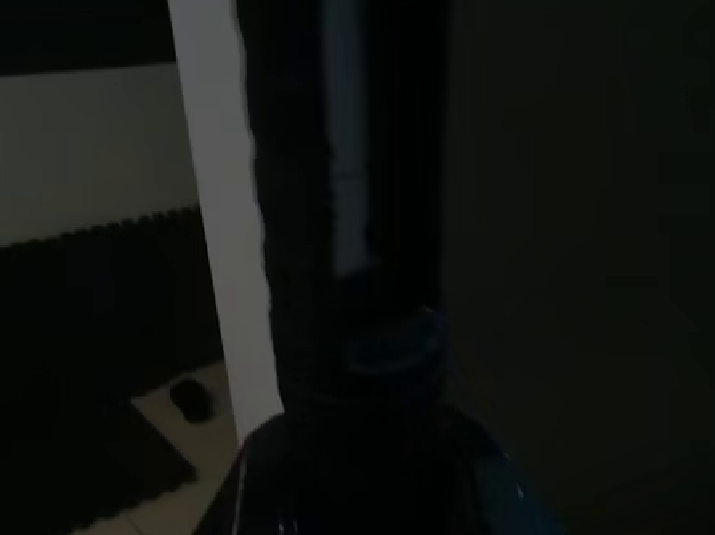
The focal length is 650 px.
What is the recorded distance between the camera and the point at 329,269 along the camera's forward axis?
6.4cm

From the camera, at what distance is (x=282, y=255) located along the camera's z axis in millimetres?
65

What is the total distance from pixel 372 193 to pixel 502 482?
3.9cm

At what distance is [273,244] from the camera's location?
0.07 meters

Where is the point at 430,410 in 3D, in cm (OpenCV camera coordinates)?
(0.9, 1.8, 7.9)

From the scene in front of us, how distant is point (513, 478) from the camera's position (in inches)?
3.11

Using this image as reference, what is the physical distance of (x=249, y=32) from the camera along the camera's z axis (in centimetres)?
6.8

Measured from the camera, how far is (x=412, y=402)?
3.01 inches

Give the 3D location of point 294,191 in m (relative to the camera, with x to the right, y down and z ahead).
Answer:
(-0.006, -0.007, 0.062)

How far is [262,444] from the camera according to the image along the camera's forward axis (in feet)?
0.28

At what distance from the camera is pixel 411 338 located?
0.07 meters

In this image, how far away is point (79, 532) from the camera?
3.390ft

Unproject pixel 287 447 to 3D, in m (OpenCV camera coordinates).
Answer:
(-0.009, 0.024, 0.083)
